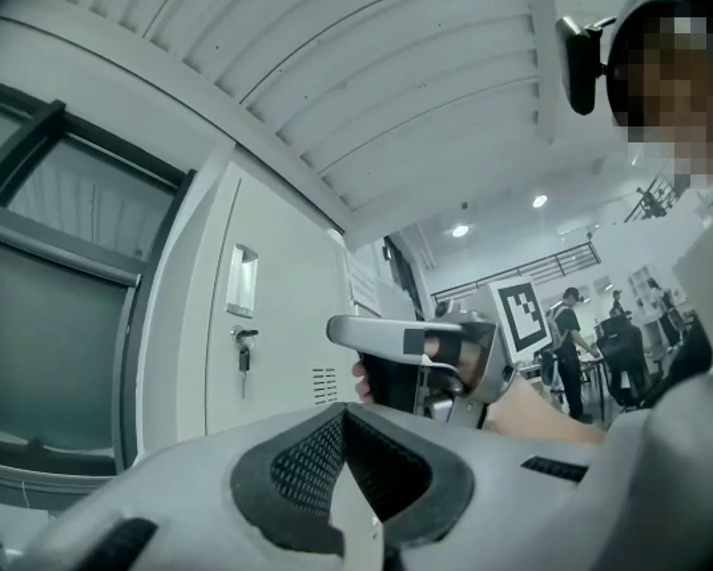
<question>Estimate the camera's range to the key at (x=244, y=348).</question>
<answer>~20.2 cm.</answer>
<question>Estimate the camera's range to pixel (x=500, y=244).</question>
<answer>~543.6 cm.</answer>
<question>Estimate the camera's range to pixel (x=325, y=240).</question>
<answer>~50.1 cm.</answer>
<question>Estimate the camera's range to pixel (x=351, y=185).</question>
<answer>~157.1 cm.</answer>
<question>Estimate the camera's range to pixel (x=169, y=208).</question>
<answer>~72.4 cm.</answer>
<question>Estimate the camera's range to pixel (x=293, y=380).</question>
<answer>~26.7 cm.</answer>
<question>Judging by depth only, is pixel (x=411, y=153) nearer to the viewer than pixel (x=237, y=421)?</question>
<answer>No.</answer>
